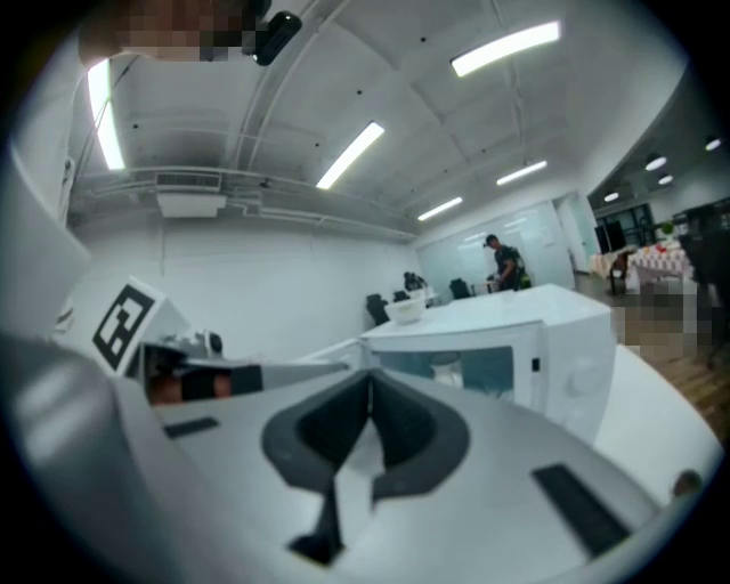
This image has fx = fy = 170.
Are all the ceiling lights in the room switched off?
No, several of the ceiling lights are on.
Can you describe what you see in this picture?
A wide fisheye view past dark gripper fingers shows a white microwave-like appliance with a white bowl on top, in a bright white room with long ceiling lights and a person in dark clothes in the background.
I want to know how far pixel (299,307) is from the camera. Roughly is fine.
Approximately 3.0 m.
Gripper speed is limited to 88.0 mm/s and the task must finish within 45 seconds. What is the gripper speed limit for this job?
88.0 mm/s
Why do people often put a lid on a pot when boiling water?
A lid keeps the heat in, so the water boils sooner.
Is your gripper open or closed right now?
The gripper looks closed, with the tips of its fingers together.
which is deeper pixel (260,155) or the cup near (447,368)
pixel (260,155)
